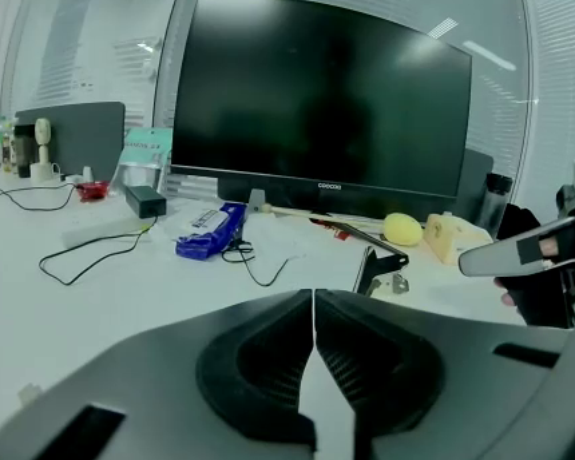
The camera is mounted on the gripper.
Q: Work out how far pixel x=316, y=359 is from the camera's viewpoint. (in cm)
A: 18.1
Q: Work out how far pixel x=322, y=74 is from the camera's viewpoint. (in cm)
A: 28.2
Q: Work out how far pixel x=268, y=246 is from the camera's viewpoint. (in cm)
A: 33.7
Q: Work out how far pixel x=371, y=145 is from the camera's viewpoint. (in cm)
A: 32.8
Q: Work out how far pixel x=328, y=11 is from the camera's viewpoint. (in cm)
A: 23.1
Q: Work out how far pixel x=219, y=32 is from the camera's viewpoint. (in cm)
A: 25.3
